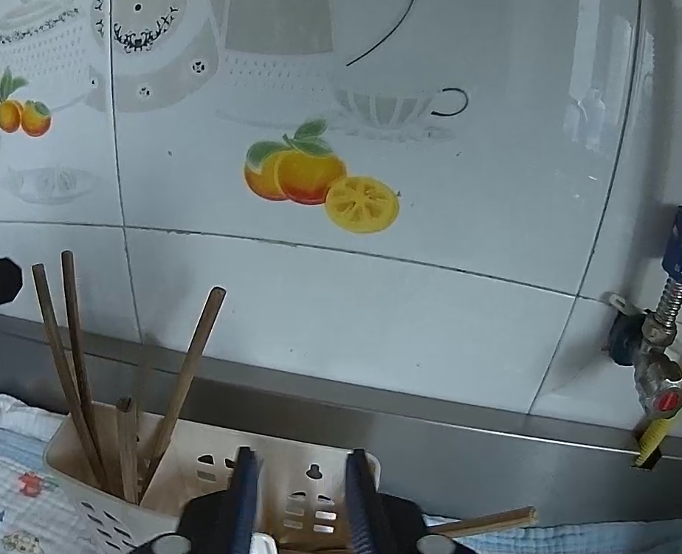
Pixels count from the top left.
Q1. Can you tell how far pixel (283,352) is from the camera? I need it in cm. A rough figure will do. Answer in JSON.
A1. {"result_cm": 34}

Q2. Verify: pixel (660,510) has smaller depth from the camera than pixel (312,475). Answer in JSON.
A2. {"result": false}

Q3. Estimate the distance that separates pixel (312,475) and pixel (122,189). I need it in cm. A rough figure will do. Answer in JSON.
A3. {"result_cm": 24}

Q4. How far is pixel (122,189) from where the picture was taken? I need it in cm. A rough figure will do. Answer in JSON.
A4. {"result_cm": 30}

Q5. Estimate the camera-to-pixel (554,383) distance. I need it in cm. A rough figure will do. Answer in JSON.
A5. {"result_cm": 32}

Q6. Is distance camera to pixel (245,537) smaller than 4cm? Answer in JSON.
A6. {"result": false}

